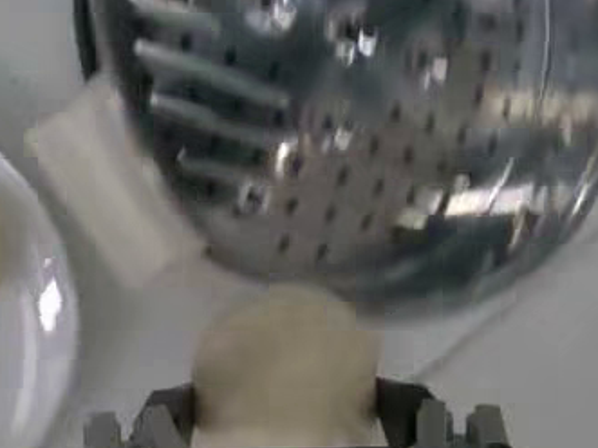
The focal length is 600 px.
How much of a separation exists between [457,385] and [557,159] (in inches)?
11.65

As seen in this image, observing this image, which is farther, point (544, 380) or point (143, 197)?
point (544, 380)

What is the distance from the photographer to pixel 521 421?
0.605 metres

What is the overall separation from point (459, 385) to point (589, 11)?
354 mm

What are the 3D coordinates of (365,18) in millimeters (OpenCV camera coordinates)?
(35, -107, 324)

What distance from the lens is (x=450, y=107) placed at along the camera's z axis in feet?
1.141

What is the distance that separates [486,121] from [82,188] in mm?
226

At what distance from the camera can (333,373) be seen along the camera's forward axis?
225 mm

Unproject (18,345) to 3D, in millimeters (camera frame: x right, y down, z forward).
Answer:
(-207, 90, 429)

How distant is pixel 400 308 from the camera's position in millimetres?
307

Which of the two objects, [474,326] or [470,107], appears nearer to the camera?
[470,107]

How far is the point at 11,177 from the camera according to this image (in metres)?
0.412

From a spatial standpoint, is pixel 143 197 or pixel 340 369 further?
pixel 143 197

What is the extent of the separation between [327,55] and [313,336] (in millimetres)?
161

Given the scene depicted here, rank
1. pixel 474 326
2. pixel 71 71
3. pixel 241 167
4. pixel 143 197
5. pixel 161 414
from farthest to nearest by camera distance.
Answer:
pixel 474 326 > pixel 71 71 > pixel 241 167 > pixel 143 197 > pixel 161 414

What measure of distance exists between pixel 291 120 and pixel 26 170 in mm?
222

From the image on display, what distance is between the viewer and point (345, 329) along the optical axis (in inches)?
9.15

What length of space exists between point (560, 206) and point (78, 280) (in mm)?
337

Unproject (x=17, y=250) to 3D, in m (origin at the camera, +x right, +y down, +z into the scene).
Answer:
(-0.203, 0.019, 0.422)

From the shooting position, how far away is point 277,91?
0.314 metres

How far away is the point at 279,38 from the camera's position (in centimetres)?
31.0

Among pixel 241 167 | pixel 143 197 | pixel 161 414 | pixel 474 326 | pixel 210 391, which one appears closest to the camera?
pixel 161 414

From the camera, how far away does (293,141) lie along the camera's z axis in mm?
320
